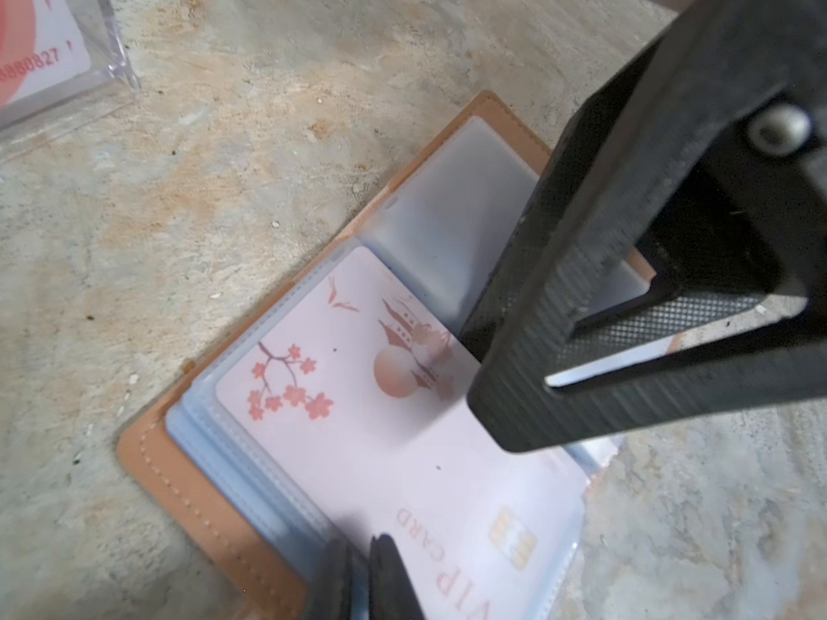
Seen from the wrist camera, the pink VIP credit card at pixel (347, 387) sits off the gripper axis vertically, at 18 millimetres up.
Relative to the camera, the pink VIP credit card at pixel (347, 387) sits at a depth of 113 millimetres.
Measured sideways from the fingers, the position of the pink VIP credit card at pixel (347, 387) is 3 millimetres to the left.
